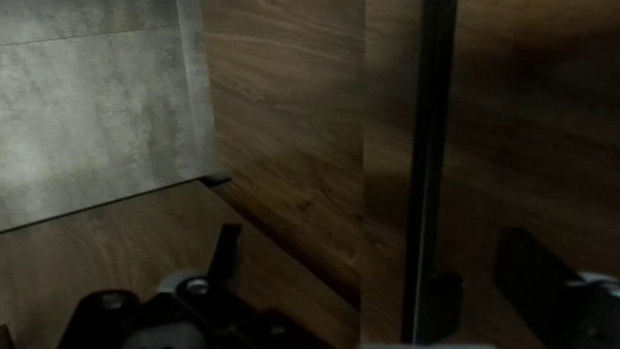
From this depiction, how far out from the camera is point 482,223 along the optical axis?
9.00 inches

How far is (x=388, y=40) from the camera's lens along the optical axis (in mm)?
250

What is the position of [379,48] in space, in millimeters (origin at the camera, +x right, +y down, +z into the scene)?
(37, -67, 258)

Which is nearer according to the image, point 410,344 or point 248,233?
point 410,344

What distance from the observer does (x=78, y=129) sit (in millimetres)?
802

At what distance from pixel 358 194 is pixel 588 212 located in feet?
1.154

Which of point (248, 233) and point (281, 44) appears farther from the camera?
point (248, 233)

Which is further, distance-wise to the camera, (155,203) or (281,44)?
(155,203)

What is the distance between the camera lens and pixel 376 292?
1.041 feet

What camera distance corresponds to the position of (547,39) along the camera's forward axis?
0.183 metres

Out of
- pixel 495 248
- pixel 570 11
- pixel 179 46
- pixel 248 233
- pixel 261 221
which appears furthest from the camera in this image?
pixel 179 46

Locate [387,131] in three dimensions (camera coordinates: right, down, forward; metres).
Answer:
(0.043, -0.024, 0.269)

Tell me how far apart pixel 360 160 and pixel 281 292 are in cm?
17.8

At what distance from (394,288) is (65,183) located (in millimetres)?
717

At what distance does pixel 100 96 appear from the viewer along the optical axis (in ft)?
2.653

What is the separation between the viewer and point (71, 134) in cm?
79.9

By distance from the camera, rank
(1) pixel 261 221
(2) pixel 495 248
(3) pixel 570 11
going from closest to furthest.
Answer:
(3) pixel 570 11, (2) pixel 495 248, (1) pixel 261 221

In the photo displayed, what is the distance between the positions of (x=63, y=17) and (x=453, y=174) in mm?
730

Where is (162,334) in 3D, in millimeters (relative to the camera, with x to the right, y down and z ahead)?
(-35, 38, 108)

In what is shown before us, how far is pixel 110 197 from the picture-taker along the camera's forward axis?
2.856 feet

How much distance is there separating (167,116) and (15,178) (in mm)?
281

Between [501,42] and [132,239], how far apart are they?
1.945 feet

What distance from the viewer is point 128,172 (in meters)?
0.877
